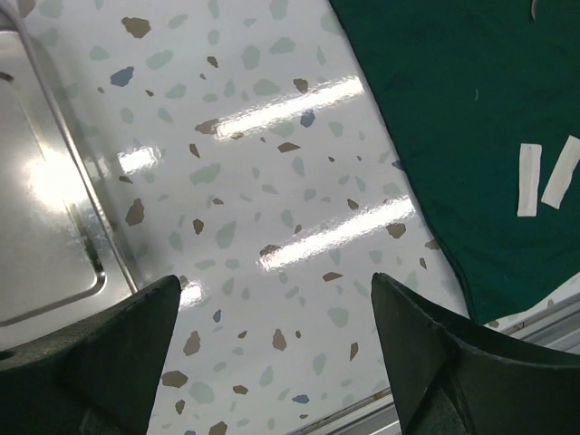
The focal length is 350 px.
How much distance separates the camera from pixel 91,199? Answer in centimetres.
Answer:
22.7 cm or so.
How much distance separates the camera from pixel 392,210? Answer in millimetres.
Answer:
About 320 mm.
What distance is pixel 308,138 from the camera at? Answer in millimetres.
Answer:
Approximately 297 mm.
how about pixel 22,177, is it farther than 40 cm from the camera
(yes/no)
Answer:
No
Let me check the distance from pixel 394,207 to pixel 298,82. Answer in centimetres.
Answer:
The distance is about 13.7 cm.
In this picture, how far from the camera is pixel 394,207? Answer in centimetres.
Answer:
Roughly 32.0 cm.
